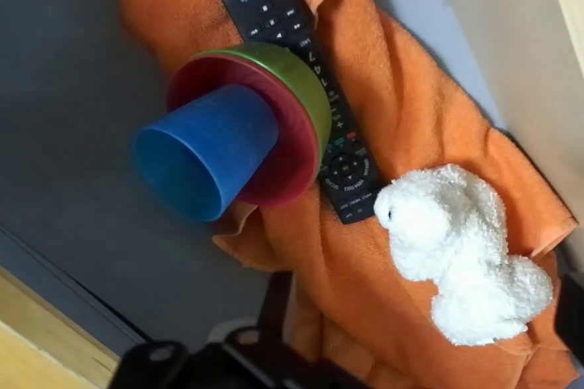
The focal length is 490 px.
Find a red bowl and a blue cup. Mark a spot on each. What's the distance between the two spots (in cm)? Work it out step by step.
Red bowl: pixel (283, 178), depth ~ 36.1 cm
Blue cup: pixel (203, 149), depth ~ 29.5 cm
Difference in the image plane ~ 4.3 cm
Depth difference = 36.1 - 29.5 = 6.6 cm
Total distance = sqrt(difference in the image plane**2 + depth difference**2) = sqrt(4.3**2 + 6.6**2) = 7.9 cm
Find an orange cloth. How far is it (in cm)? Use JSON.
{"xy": [359, 322], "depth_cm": 52.3}
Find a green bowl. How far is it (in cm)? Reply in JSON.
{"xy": [268, 56], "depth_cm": 31.1}
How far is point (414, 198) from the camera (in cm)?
37.1
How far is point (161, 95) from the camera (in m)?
0.40
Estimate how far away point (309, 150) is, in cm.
34.6
